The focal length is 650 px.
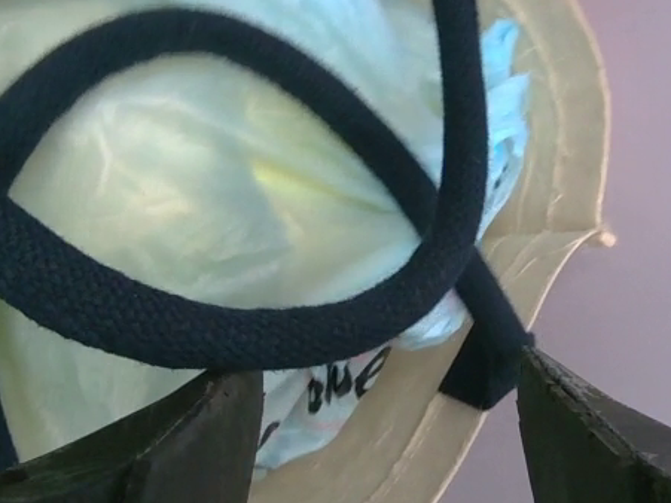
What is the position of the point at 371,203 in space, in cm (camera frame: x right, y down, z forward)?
(1.1, -1.4, 19.4)

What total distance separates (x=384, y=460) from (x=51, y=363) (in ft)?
0.52

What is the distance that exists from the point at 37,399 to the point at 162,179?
0.194 feet

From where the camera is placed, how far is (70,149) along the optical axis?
0.516ft

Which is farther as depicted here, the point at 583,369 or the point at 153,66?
the point at 583,369

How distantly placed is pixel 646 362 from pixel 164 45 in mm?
251

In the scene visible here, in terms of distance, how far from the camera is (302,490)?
27.0 cm

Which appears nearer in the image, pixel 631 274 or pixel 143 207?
pixel 143 207

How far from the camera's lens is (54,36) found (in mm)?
171

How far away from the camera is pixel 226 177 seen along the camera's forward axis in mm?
174

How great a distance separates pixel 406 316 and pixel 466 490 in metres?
0.33

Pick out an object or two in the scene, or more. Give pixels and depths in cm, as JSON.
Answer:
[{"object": "looped navy handles", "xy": [204, 331], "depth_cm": 12.1}, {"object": "plastic bag", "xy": [158, 171], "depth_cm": 16.8}]

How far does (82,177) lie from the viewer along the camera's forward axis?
158mm

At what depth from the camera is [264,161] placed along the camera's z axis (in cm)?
18.0

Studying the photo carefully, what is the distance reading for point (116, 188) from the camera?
0.16 meters

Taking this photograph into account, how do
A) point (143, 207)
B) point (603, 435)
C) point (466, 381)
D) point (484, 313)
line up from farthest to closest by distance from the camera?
point (466, 381) > point (484, 313) > point (143, 207) > point (603, 435)

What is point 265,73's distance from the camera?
0.18m

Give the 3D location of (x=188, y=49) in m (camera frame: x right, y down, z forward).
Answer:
(-0.038, -0.053, 0.175)
